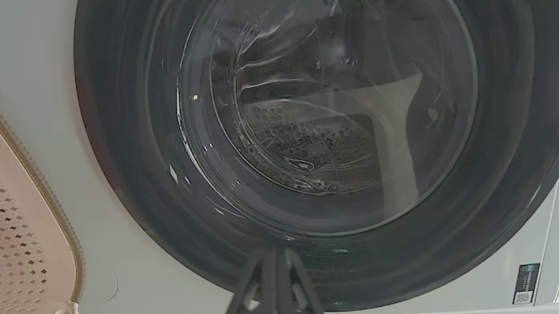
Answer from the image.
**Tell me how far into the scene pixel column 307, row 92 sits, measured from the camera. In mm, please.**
421 mm.

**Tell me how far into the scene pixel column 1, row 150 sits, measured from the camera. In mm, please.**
393 mm.

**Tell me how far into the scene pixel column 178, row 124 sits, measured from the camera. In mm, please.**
404 mm.

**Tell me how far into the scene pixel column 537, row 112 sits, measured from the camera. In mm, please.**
332 mm.

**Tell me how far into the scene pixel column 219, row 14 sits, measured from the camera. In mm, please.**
388 mm.

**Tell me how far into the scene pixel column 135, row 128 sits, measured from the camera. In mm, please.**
381 mm.

